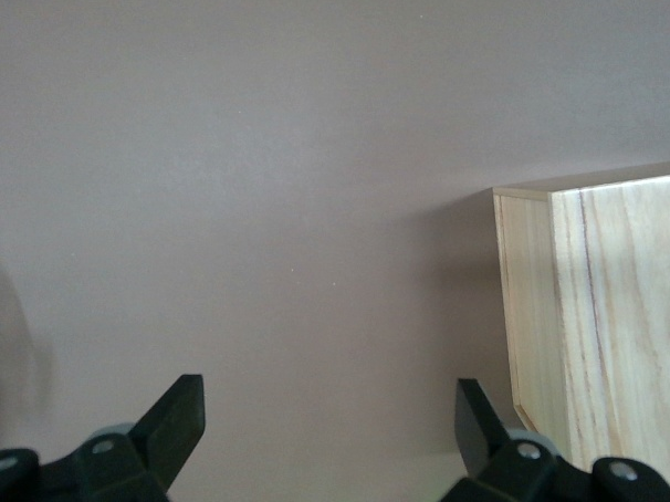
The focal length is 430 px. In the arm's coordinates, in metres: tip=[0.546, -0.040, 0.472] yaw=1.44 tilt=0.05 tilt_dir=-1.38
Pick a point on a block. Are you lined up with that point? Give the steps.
Block: pixel (603, 250)
Going straight down, the gripper lands at: (365, 249)
Gap right in the image ≈ 0.238 m
Gap up in the image ≈ 0.023 m
Image right, in the arm's axes = (cos(yaw), sin(yaw)) = (cos(1.44), sin(1.44)) = (0.130, 0.991)
Image up, in the arm's axes = (-sin(yaw), cos(yaw)) = (-0.991, 0.130)
Move = gap right × image right + gap up × image up = 0.238 × (0.130, 0.991) + 0.023 × (-0.991, 0.130) = (0.008, 0.239) m
Goal = tip + move = (0.546, -0.040) + (0.008, 0.239) = (0.554, 0.199) m
Length of the move = √(0.008² + 0.239²) = 0.239 m
Lined up (within 0.02 m)? 0.239 ≥ 0.02, so no
